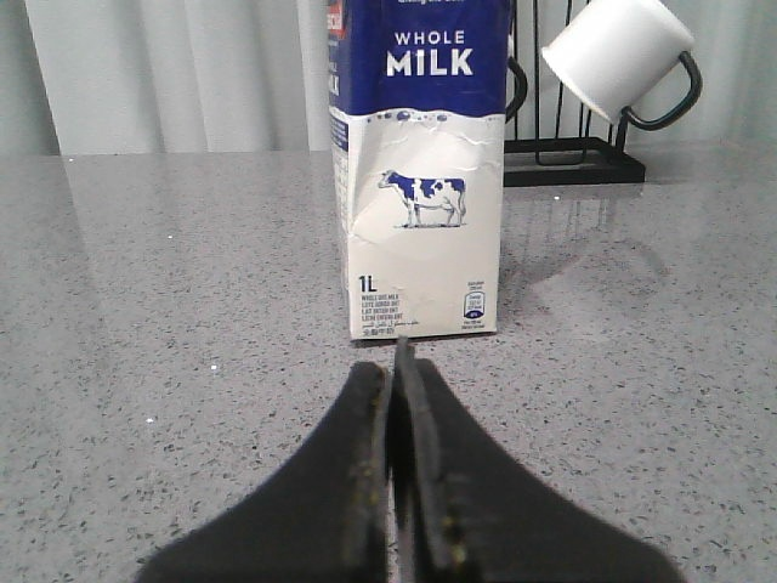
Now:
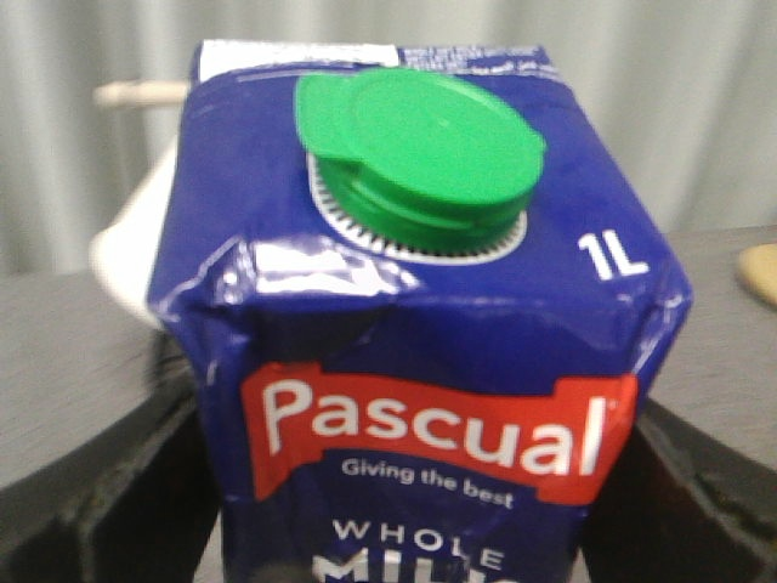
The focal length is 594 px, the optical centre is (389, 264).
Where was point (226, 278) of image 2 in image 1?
out of view
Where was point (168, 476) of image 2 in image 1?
out of view
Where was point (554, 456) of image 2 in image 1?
out of view
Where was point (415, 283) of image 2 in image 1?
out of view
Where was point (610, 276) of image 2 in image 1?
out of view
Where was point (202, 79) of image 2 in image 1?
out of view
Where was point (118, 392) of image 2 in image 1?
hidden
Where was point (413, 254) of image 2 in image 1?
out of view
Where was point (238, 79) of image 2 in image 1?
out of view
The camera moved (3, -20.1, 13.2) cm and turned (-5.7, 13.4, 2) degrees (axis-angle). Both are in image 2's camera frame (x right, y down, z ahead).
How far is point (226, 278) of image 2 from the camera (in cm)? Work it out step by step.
Same point in image 1: out of view, so can't triangulate
Depth by eye ≈ 6.3 cm
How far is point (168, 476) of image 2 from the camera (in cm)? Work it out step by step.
Same point in image 1: out of view, so can't triangulate
Depth by eye ≈ 8.3 cm
